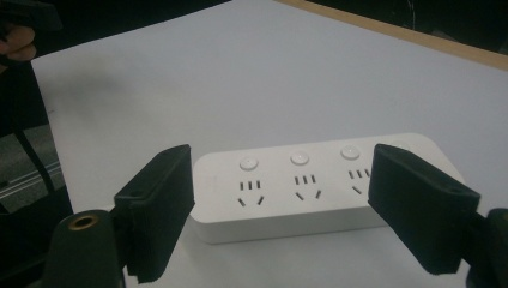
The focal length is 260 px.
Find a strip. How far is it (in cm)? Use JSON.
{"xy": [300, 185], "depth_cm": 19.7}
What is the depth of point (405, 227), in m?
0.08
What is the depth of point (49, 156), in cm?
131.1
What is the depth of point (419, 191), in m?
0.08
